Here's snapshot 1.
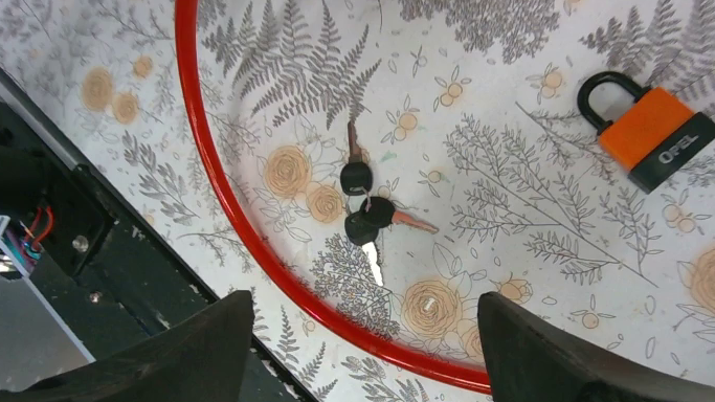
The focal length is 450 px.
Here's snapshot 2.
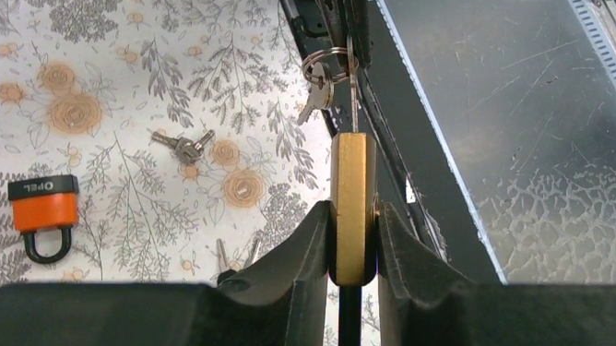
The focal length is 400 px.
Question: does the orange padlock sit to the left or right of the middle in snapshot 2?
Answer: left

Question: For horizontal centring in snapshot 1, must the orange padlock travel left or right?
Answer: left

